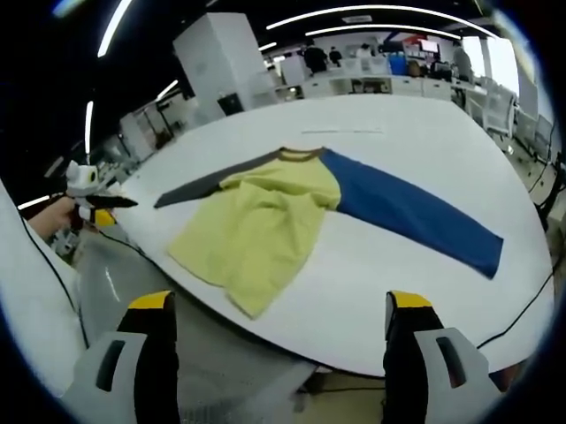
<question>Camera distance of the spot at pixel <209, 119> in meters?</question>
<answer>3.04 m</answer>
<question>camera distance: the spot at pixel <246, 102> less than the spot at pixel <401, 76>?</question>
<answer>nope</answer>
<question>Which of the spot at pixel <263, 111> and the spot at pixel <216, 244> is at the greater distance from the camera?</question>
<answer>the spot at pixel <263, 111></answer>
<question>Which is closer to the camera if you compare the spot at pixel <236, 158> and the spot at pixel <179, 133>?</question>
<answer>the spot at pixel <236, 158></answer>
<question>what's the real distance the spot at pixel <236, 158> to the spot at pixel <216, 244>
(Unit: meters)</question>
<answer>0.36 m</answer>
<question>Quick check: how far is the spot at pixel <179, 133> from the spot at pixel <246, 102> in meters?</question>
<answer>3.43 m</answer>
